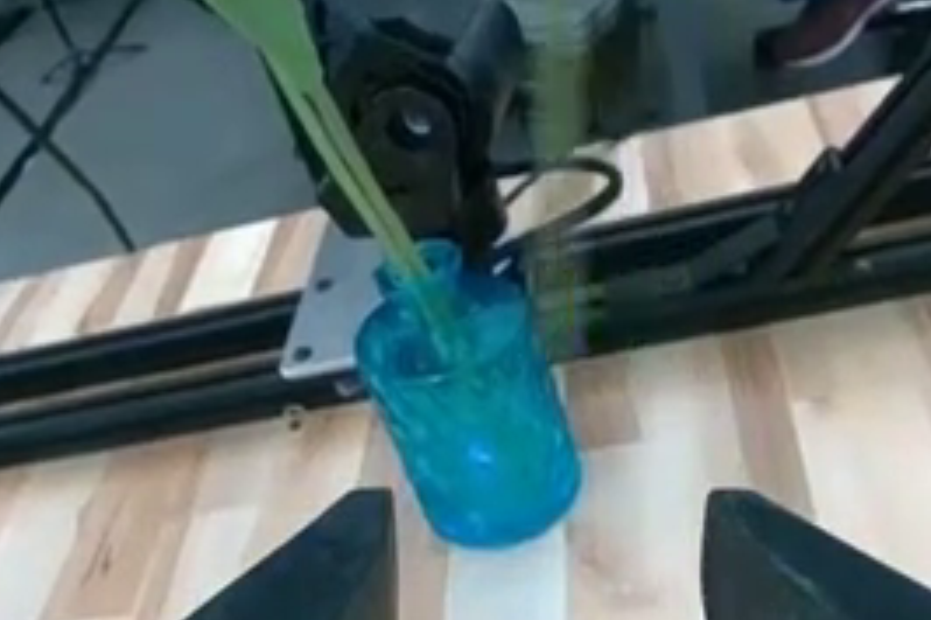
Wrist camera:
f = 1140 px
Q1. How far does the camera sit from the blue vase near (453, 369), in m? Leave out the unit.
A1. 0.391

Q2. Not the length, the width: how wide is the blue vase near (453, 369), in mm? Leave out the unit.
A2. 61

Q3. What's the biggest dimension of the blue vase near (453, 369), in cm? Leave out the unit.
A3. 10.1

